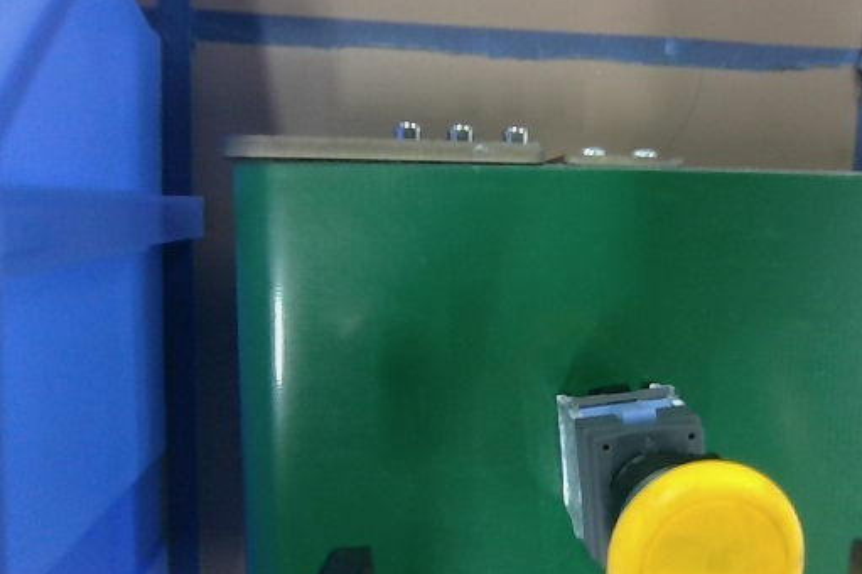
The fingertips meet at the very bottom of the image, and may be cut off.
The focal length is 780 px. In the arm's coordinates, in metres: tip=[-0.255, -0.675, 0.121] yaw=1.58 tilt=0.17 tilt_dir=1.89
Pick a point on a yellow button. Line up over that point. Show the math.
Yellow button: pixel (704, 557)
Where the gripper would land: (605, 565)
Error right in the picture ≈ 0.017 m
Error up in the picture ≈ 0.004 m
Picture right, in the arm's axes = (cos(yaw), sin(yaw)) = (cos(1.58), sin(1.58)) = (-0.009, 1.000)
Picture up, in the arm's axes = (-sin(yaw), cos(yaw)) = (-1.000, -0.009)
Move = error right · picture right + error up · picture up = 0.017 · (-0.009, 1.000) + 0.004 · (-1.000, -0.009) = (-0.004, 0.017) m
Goal = tip + move = (-0.255, -0.675) + (-0.004, 0.017) = (-0.259, -0.658) m
Length of the move = √((-0.004)² + 0.017²) = 0.017 m
Lined up before moving (within 0.02 m)? 0.017 < 0.02, so yes
